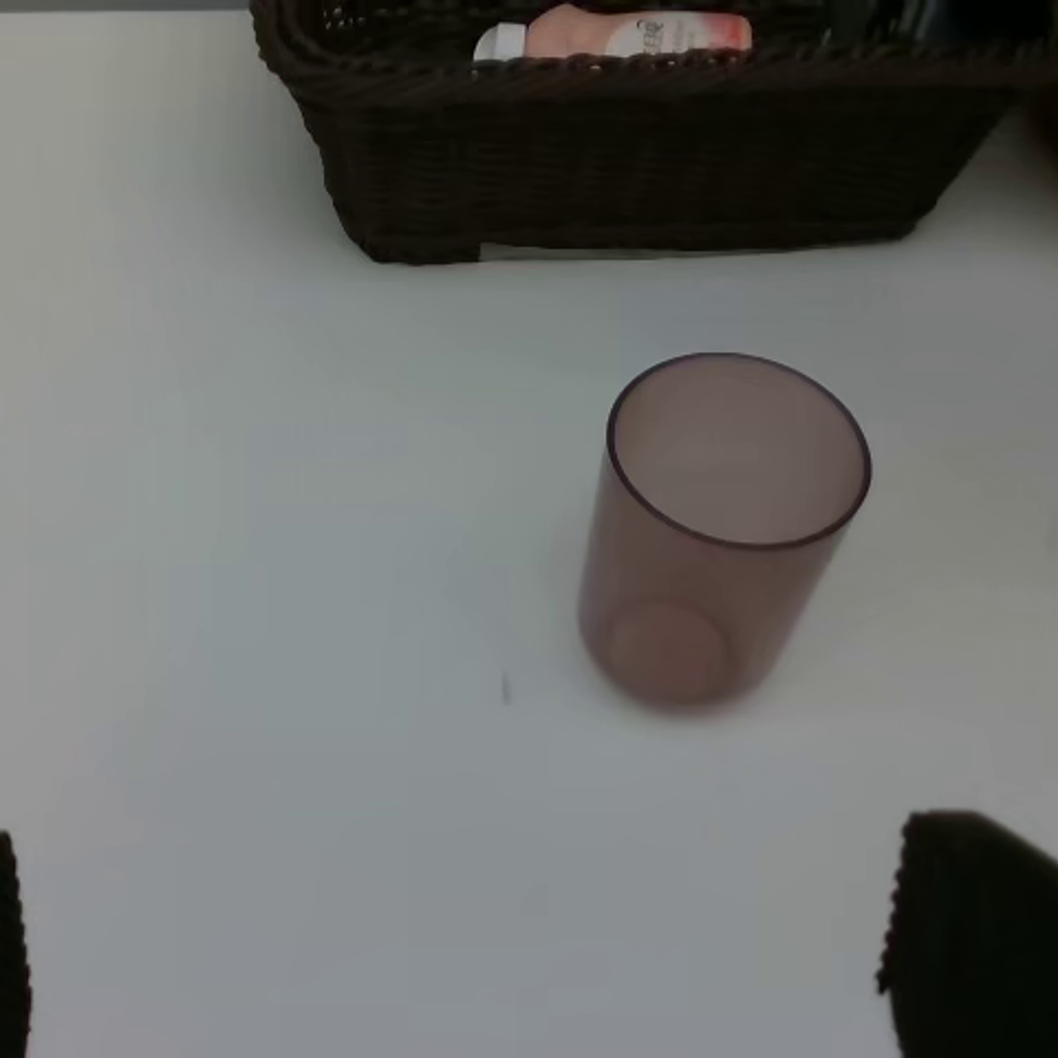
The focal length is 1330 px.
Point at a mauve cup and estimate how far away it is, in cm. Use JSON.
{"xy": [739, 463], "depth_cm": 38.8}
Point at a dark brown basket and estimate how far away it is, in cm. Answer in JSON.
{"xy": [787, 144], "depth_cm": 49.0}
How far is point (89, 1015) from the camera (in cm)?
34.8
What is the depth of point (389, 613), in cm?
42.9
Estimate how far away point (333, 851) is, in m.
0.38
